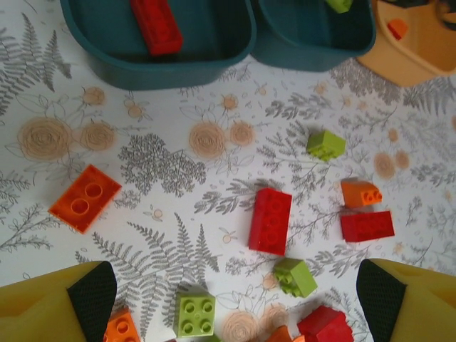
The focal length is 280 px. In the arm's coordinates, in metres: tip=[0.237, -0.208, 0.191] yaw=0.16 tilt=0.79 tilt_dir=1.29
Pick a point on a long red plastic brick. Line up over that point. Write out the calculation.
Long red plastic brick: at (154, 16)
Going straight down, the gripper lands at: (157, 253)
Gap right in the picture ~ -0.020 m
Gap up in the picture ~ 0.226 m
Picture right, in the arm's axes = (cos(yaw), sin(yaw)) = (cos(0.16), sin(0.16)) = (0.987, 0.159)
Picture up, in the arm's axes = (-sin(yaw), cos(yaw)) = (-0.159, 0.987)
Move = gap right * picture right + gap up * picture up = -0.020 * (0.987, 0.159) + 0.226 * (-0.159, 0.987) = (-0.056, 0.220) m
Target = tip + move = (0.237, -0.208) + (-0.056, 0.220) = (0.181, 0.012) m
Length of the move = sqrt((-0.056)**2 + 0.220**2) = 0.227 m
Lined up before the move (within 0.02 m)? 0.227 >= 0.02, so no
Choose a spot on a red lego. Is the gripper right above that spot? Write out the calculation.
Red lego: at (273, 203)
Going straight down, the gripper lands at: (157, 253)
Gap right in the picture ~ 0.109 m
Gap up in the picture ~ 0.047 m
Picture right, in the arm's axes = (cos(yaw), sin(yaw)) = (cos(0.16), sin(0.16)) = (0.987, 0.159)
Picture up, in the arm's axes = (-sin(yaw), cos(yaw)) = (-0.159, 0.987)
Move = gap right * picture right + gap up * picture up = 0.109 * (0.987, 0.159) + 0.047 * (-0.159, 0.987) = (0.100, 0.064) m
Target = tip + move = (0.237, -0.208) + (0.100, 0.064) = (0.337, -0.144) m
Length of the move = sqrt(0.100**2 + 0.064**2) = 0.119 m
Lined up (within 0.02 m)? 0.119 >= 0.02, so no
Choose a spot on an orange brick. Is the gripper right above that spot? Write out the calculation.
Orange brick: at (83, 202)
Going straight down, the gripper lands at: (157, 253)
Gap right in the picture ~ -0.064 m
Gap up in the picture ~ 0.042 m
Picture right, in the arm's axes = (cos(yaw), sin(yaw)) = (cos(0.16), sin(0.16)) = (0.987, 0.159)
Picture up, in the arm's axes = (-sin(yaw), cos(yaw)) = (-0.159, 0.987)
Move = gap right * picture right + gap up * picture up = -0.064 * (0.987, 0.159) + 0.042 * (-0.159, 0.987) = (-0.070, 0.031) m
Target = tip + move = (0.237, -0.208) + (-0.070, 0.031) = (0.167, -0.177) m
Length of the move = sqrt((-0.070)**2 + 0.031**2) = 0.077 m
Lined up (within 0.02 m)? 0.077 >= 0.02, so no
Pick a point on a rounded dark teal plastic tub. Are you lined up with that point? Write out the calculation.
Rounded dark teal plastic tub: at (217, 28)
Going straight down, the gripper lands at: (157, 253)
Gap right in the picture ~ 0.051 m
Gap up in the picture ~ 0.246 m
Picture right, in the arm's axes = (cos(yaw), sin(yaw)) = (cos(0.16), sin(0.16)) = (0.987, 0.159)
Picture up, in the arm's axes = (-sin(yaw), cos(yaw)) = (-0.159, 0.987)
Move = gap right * picture right + gap up * picture up = 0.051 * (0.987, 0.159) + 0.246 * (-0.159, 0.987) = (0.011, 0.251) m
Target = tip + move = (0.237, -0.208) + (0.011, 0.251) = (0.248, 0.043) m
Length of the move = sqrt(0.011**2 + 0.251**2) = 0.251 m
Lined up (within 0.02 m)? 0.251 >= 0.02, so no
